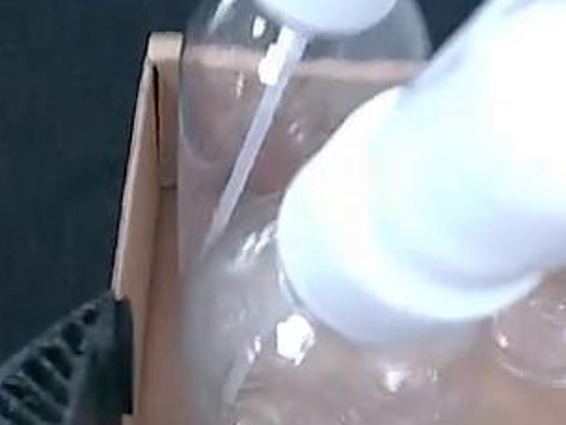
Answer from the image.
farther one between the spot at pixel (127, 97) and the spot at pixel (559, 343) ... spot at pixel (127, 97)
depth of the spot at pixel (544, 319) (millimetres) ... 210
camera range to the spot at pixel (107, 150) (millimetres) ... 232
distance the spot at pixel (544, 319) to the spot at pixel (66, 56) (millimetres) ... 151
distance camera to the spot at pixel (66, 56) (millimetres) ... 247
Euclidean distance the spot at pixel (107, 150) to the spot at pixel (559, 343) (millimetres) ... 127
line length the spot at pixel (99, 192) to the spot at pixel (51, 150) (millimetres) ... 19
